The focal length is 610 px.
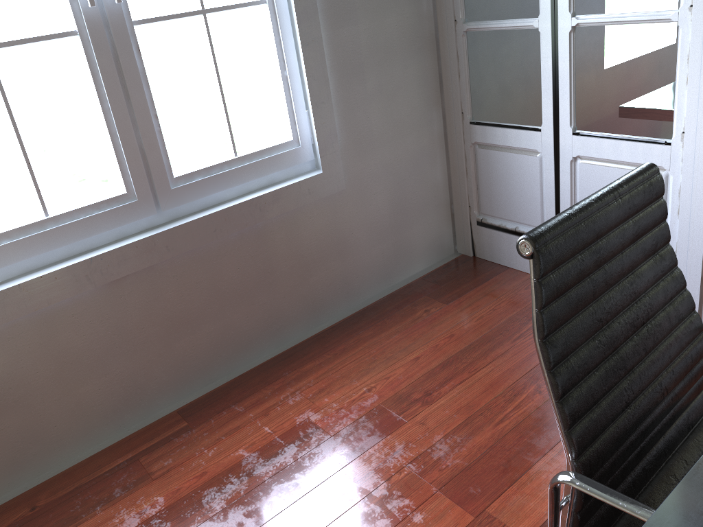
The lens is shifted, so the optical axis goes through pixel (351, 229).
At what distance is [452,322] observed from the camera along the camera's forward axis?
8.70 feet

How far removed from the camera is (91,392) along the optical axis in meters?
2.20

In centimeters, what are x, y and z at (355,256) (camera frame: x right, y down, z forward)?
(2, 13, 287)

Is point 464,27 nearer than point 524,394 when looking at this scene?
No

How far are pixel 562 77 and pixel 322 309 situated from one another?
144cm

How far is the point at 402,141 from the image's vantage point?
290 centimetres

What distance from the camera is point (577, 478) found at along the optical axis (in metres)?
0.95

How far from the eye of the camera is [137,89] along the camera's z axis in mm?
2142

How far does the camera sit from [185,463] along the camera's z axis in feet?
6.82

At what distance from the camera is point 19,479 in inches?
83.0

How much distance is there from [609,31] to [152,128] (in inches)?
67.7

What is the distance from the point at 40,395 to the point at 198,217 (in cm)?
82

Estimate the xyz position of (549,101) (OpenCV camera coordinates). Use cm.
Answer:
(83, -54, 253)

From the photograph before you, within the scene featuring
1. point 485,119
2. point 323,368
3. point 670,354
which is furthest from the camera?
point 485,119

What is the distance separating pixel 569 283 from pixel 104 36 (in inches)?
68.4

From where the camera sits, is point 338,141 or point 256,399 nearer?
point 256,399

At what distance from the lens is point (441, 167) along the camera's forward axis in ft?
10.2

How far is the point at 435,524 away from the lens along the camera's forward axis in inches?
67.2

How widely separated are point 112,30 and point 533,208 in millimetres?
1906

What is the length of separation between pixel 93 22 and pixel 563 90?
1776 millimetres

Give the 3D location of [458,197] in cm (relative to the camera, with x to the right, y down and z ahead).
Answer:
(55, -16, 314)

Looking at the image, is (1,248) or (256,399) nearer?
(1,248)

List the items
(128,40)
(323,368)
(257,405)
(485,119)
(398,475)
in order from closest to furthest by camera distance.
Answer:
(398,475), (128,40), (257,405), (323,368), (485,119)
